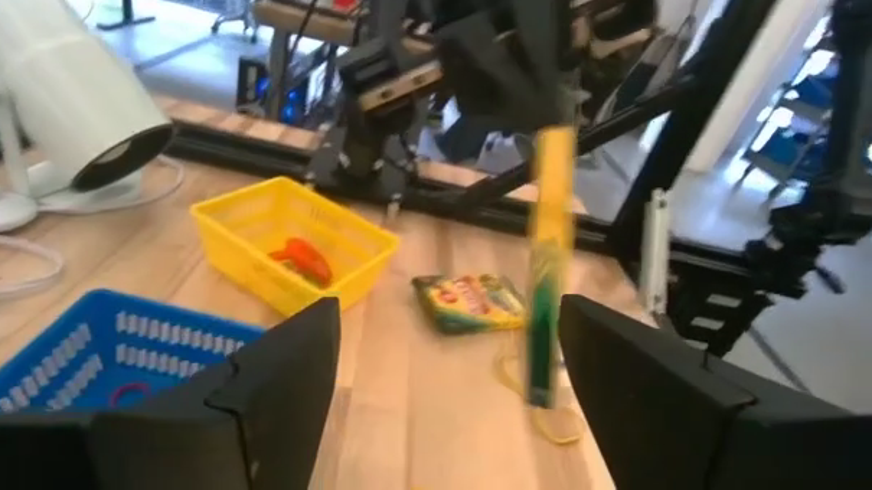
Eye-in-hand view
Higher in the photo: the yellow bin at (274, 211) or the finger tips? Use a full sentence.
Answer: The yellow bin at (274, 211) is higher in the photo.
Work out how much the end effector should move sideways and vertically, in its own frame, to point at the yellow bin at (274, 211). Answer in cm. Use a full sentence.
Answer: In the gripper frame, pointing the fingers straight at the yellow bin at (274, 211) calls for a shift of 15.3 centimeters to the left and 8.3 centimeters down.
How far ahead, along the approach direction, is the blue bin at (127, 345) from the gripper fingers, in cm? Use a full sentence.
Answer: The fingertips would come level with the blue bin at (127, 345) after a forward move of 16.3 centimeters.
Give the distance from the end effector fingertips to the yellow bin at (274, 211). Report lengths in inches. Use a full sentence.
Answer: Measured at the fingertips, my distance to the yellow bin at (274, 211) is 15.6 inches.
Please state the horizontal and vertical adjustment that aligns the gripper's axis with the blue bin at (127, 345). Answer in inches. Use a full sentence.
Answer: To center the blue bin at (127, 345) on the tool axis, the gripper moves 7.8 inches to the left and 4.6 inches down.
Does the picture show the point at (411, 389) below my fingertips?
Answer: Yes.
